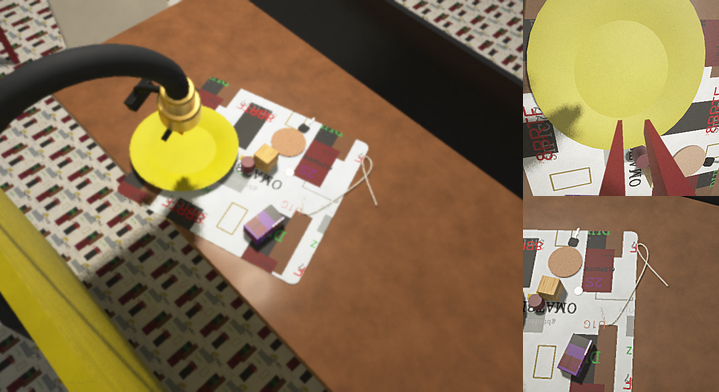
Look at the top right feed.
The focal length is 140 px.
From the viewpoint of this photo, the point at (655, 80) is 9.0 in away.
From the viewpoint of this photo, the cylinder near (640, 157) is 9.6 in away.
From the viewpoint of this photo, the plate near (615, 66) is 8.1 in away.
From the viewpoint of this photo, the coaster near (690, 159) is 12.3 in away.
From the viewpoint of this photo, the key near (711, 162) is 13.2 in away.
